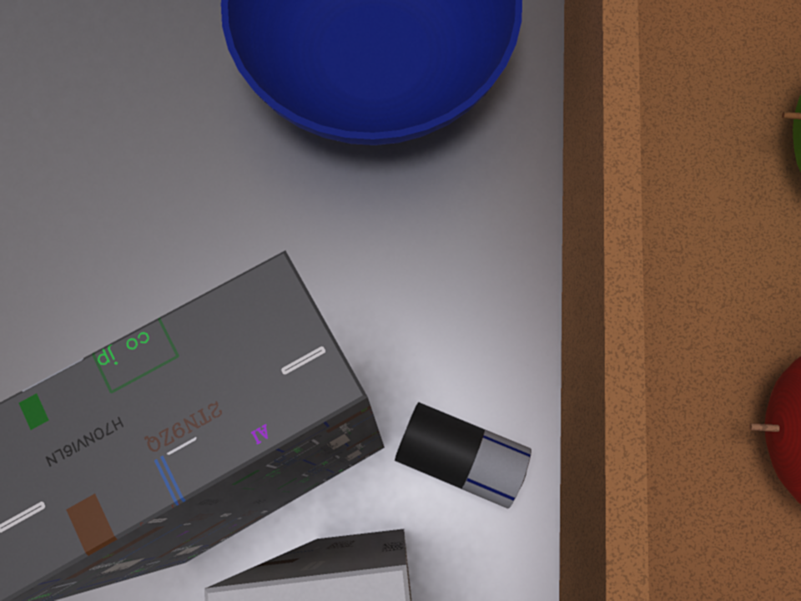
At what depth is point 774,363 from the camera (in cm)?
33.4

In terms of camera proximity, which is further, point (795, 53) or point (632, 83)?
point (795, 53)

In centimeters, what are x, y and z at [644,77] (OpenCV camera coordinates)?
(11.6, -10.6, 36.8)

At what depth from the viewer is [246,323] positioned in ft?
0.562

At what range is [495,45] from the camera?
349mm

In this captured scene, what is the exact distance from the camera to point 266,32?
361 millimetres

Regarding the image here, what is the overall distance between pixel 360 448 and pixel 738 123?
0.237m

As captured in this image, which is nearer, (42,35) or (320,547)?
(320,547)

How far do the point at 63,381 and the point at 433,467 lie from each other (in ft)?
0.558

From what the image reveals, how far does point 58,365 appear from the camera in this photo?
339 mm

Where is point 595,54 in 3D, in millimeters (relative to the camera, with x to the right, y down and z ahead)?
(77, -97, 304)

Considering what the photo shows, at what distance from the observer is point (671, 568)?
0.313m

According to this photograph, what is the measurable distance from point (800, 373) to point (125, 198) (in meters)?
0.294

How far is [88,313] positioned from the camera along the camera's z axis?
344 millimetres

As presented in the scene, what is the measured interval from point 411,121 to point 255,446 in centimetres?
22.5

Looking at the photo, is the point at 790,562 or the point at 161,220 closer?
the point at 790,562

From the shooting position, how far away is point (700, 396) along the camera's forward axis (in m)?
0.330
